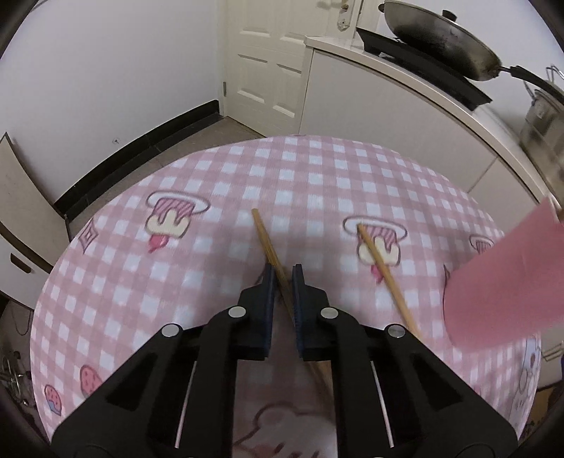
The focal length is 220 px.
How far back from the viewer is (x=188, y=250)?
0.425 ft

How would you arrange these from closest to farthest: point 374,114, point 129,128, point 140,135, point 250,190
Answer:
point 250,190, point 374,114, point 129,128, point 140,135

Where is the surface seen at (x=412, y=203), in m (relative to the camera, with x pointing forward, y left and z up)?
(0.173, -0.117, 0.013)

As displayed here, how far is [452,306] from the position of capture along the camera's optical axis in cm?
11.1

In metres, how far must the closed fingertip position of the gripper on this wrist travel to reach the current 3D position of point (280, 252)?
0.014

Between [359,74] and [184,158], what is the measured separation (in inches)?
12.51

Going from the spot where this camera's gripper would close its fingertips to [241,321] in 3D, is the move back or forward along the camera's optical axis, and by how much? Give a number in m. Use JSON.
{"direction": "back", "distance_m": 0.057}

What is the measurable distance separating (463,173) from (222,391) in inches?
16.27

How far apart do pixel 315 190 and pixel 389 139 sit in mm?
268

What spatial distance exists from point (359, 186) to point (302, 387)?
0.155m

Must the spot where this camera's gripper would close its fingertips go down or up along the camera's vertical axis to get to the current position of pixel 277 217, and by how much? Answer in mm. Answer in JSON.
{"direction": "up", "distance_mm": 35}

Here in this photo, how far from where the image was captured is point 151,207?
144 mm

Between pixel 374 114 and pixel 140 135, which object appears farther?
pixel 140 135

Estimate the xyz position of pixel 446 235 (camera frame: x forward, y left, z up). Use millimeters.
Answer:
(157, -147, -17)

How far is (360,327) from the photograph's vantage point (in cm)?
6.9

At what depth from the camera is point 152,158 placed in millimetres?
1156

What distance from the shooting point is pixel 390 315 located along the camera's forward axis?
0.116 meters

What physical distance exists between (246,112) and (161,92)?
0.585 m

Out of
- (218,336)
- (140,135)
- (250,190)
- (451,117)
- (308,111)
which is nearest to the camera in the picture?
(218,336)

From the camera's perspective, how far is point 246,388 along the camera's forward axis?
3.45 inches

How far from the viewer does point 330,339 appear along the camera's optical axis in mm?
68

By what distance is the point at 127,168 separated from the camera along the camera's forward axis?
42.62 inches

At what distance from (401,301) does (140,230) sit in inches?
7.30

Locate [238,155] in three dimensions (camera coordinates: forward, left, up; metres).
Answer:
(0.184, 0.039, 0.055)

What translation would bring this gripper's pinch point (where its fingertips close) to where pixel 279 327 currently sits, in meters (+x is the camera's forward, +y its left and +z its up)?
(-0.021, 0.002, -0.026)

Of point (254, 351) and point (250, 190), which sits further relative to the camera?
point (250, 190)

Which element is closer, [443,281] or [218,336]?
[218,336]
